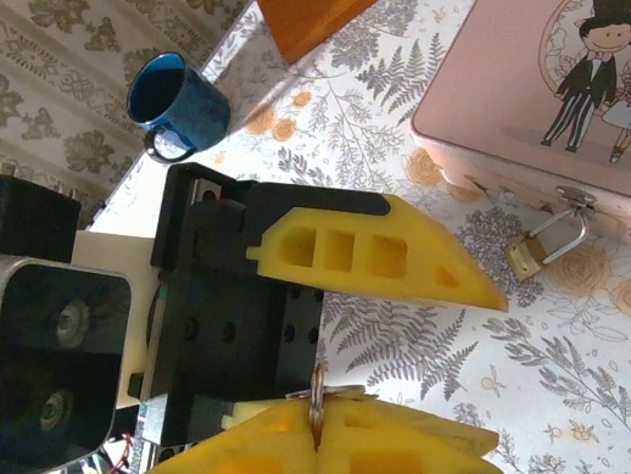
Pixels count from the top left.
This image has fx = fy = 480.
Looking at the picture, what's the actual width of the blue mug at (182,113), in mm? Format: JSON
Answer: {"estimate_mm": 114}
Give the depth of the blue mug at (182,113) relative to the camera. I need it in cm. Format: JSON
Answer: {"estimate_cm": 51.0}
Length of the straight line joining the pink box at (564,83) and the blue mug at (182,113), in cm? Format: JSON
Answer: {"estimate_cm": 36.7}
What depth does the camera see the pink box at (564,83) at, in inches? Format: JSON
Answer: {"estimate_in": 11.7}
